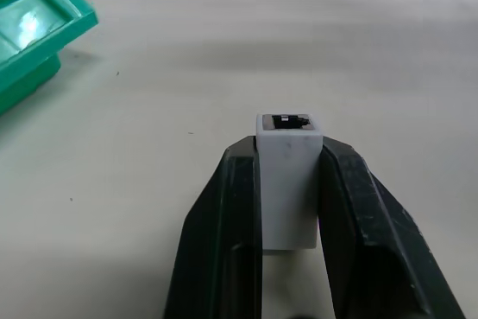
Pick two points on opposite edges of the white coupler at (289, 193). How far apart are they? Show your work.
Actual span ≈ 3.7 cm
Endpoints: (289, 114), (289, 250)
Span in the image = 250 - 114 = 136 px
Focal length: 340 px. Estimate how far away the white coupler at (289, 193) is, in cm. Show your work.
Distance from the camera = focal length × actual span / span in the image = 340 × 3.7 / 136 = 9.2 cm
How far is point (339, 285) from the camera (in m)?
0.069
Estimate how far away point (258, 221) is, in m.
0.063
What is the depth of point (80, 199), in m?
0.115
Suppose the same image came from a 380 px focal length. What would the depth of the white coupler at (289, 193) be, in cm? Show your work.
Distance from the camera = focal length × actual span / span in the image = 380 × 3.7 / 136 = 10.3 cm
